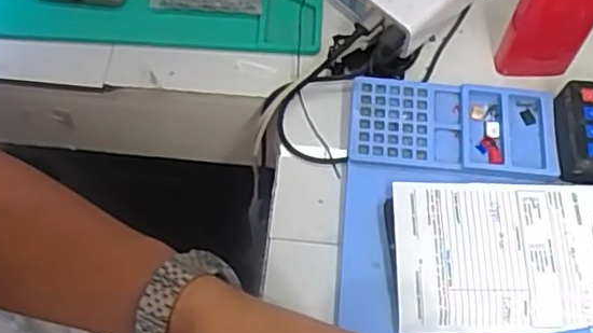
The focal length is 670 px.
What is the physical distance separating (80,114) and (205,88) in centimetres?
12.0

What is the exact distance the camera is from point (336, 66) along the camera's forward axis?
52.2cm

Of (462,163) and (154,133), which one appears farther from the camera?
(154,133)

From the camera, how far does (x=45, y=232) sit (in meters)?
0.409

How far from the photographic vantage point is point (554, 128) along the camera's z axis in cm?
47.4

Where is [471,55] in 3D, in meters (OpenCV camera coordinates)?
(0.145, -0.092, 0.547)

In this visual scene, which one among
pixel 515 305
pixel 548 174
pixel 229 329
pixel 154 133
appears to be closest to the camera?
pixel 229 329

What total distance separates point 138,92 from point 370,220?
207 mm

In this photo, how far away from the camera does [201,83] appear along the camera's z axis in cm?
51.8

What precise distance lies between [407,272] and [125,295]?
6.87 inches

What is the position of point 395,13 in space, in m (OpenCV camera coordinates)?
(0.075, -0.116, 0.504)

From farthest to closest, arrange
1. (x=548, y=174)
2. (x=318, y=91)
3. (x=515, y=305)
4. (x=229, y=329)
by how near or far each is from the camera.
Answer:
1. (x=318, y=91)
2. (x=548, y=174)
3. (x=515, y=305)
4. (x=229, y=329)

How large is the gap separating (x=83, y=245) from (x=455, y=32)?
0.332 m

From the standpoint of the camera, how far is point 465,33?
54.6 centimetres

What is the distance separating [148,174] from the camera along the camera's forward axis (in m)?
0.631

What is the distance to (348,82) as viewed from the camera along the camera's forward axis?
0.515m

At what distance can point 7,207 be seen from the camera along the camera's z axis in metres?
0.420

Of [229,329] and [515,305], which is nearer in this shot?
[229,329]

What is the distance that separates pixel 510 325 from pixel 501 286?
2.5cm

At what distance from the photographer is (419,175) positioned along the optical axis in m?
0.470

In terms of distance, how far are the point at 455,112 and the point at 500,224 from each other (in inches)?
3.74

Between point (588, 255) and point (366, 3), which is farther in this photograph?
point (366, 3)

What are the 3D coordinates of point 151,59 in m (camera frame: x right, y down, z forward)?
(-0.115, -0.085, 0.535)
